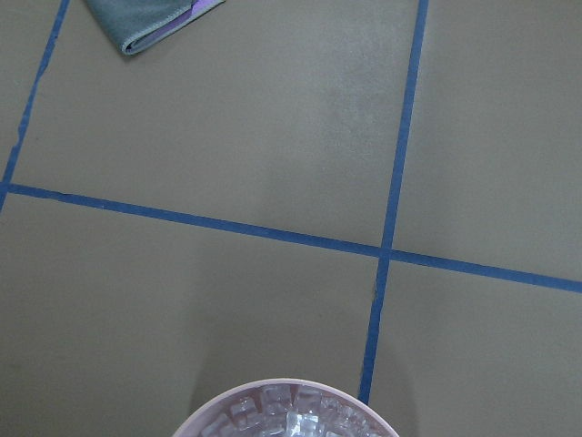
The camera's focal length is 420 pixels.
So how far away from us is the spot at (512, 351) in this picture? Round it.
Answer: about 0.38 metres
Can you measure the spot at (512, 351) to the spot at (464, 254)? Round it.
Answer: about 0.10 metres
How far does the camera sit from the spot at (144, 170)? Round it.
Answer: about 0.44 metres
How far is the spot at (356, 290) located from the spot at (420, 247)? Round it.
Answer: about 0.07 metres
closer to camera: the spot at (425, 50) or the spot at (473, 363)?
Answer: the spot at (473, 363)
